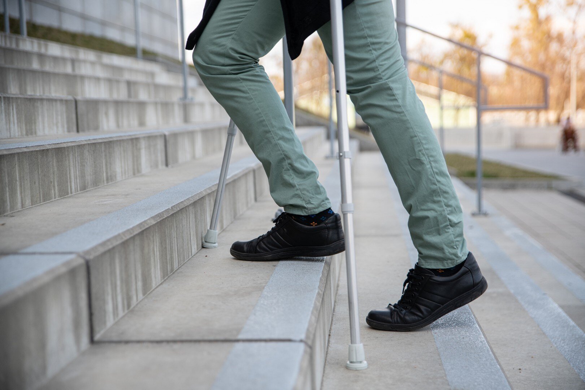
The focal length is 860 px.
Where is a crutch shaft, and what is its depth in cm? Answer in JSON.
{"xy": [220, 188], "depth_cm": 231.0}
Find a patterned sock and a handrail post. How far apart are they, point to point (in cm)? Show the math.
Patterned sock: at (313, 217), depth: about 214.0 cm
Handrail post: at (478, 135), depth: about 460.2 cm
Offset across the image: about 101.4 cm
Depth offset = 460.2 - 214.0 = 246.2 cm
Straight-line distance = sqrt(offset across the image^2 + depth offset^2) = sqrt(101.4^2 + 246.2^2) = 266.3 cm
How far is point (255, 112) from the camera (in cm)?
208.4
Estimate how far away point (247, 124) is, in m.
2.096
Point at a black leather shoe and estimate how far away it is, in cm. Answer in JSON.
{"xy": [430, 297], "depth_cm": 207.7}
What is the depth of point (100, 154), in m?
2.474
